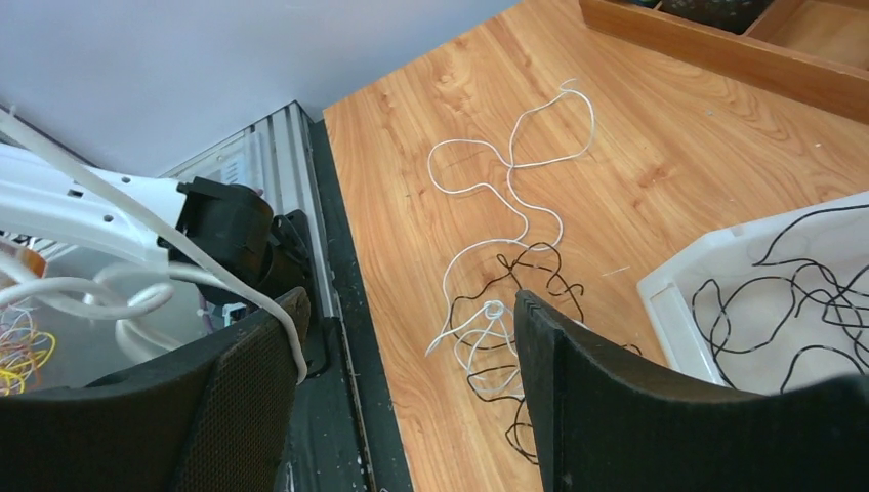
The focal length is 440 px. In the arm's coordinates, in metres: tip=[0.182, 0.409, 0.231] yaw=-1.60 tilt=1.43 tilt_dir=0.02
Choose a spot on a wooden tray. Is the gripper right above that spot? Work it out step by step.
Wooden tray: at (797, 55)
Going straight down, the gripper lands at: (521, 417)
Gap right in the image: about 0.246 m
Gap up in the image: about 0.237 m
Image right, in the arm's axes = (cos(yaw), sin(yaw)) = (cos(-1.60), sin(-1.60)) = (-0.029, -1.000)
Image up, in the arm's axes = (-sin(yaw), cos(yaw)) = (1.000, -0.029)
Move = gap right * image right + gap up * image up = 0.246 * (-0.029, -1.000) + 0.237 * (1.000, -0.029) = (0.230, -0.253) m
Target = tip + move = (0.182, 0.409) + (0.230, -0.253) = (0.412, 0.156) m
Distance to move = sqrt(0.230^2 + (-0.253)^2) = 0.342 m
Lined up (within 0.02 m)? 0.342 >= 0.02, so no
